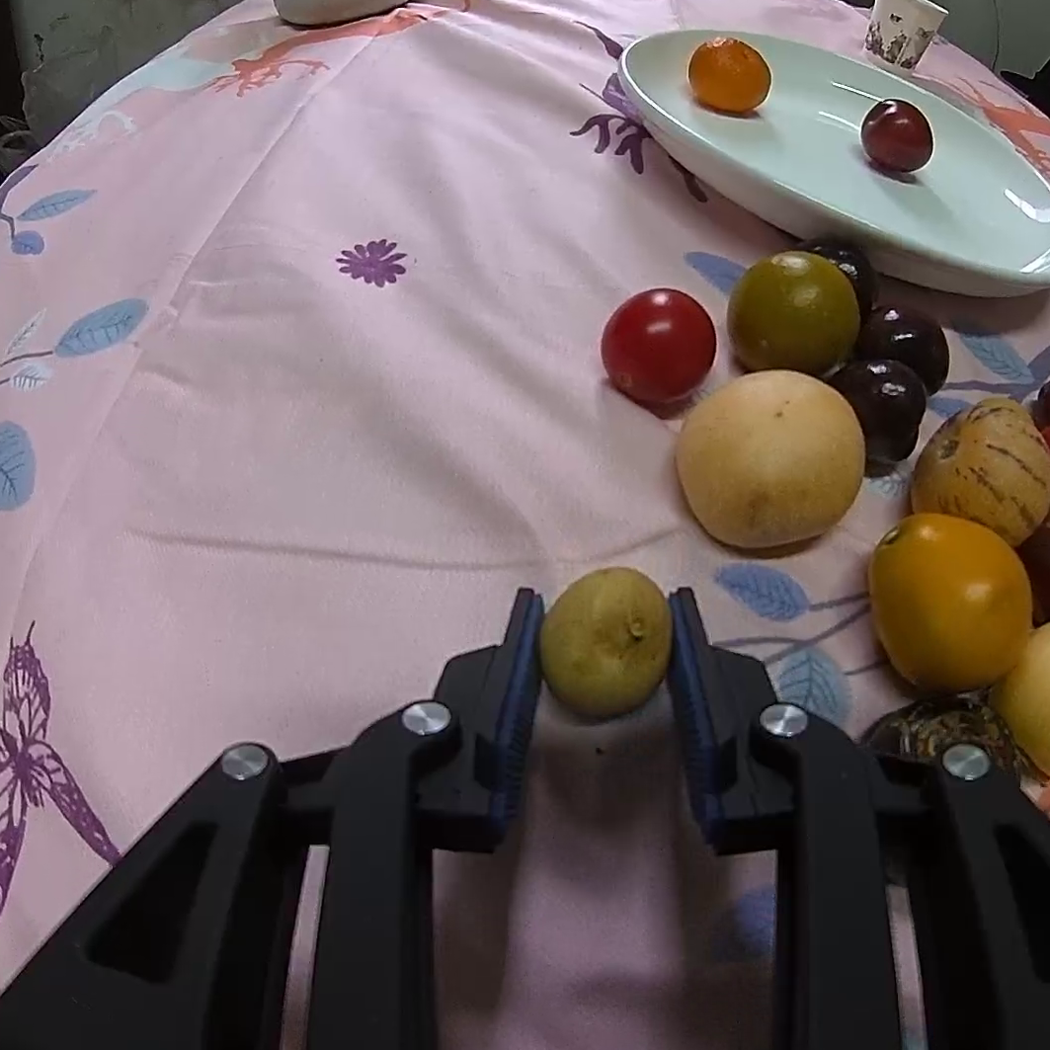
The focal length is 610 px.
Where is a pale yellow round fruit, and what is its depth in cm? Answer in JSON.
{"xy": [768, 458], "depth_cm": 12.6}
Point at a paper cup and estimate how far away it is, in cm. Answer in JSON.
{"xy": [906, 21], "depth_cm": 39.2}
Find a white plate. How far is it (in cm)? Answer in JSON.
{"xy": [977, 221], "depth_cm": 26.1}
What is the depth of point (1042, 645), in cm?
10.6
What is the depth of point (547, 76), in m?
0.294
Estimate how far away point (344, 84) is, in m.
0.288
